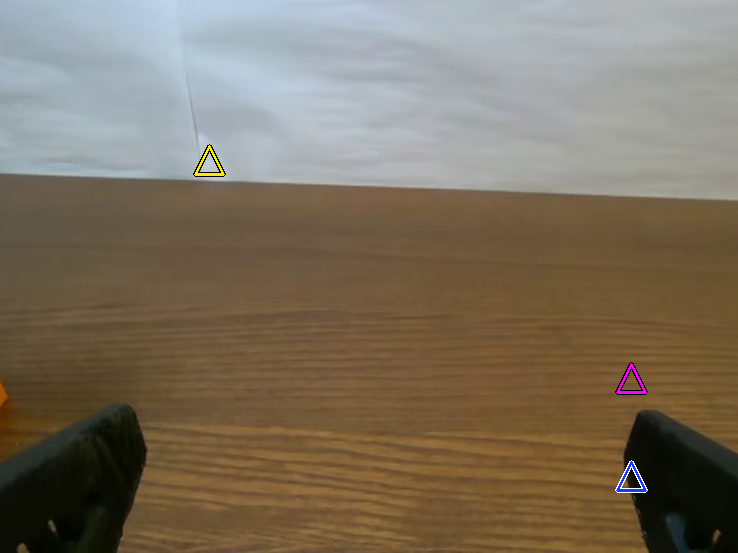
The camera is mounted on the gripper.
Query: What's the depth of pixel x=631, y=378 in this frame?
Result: 353 mm
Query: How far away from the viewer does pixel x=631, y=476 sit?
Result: 95 mm
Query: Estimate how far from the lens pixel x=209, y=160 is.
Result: 630 mm
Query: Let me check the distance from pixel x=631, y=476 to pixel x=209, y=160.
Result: 617 mm
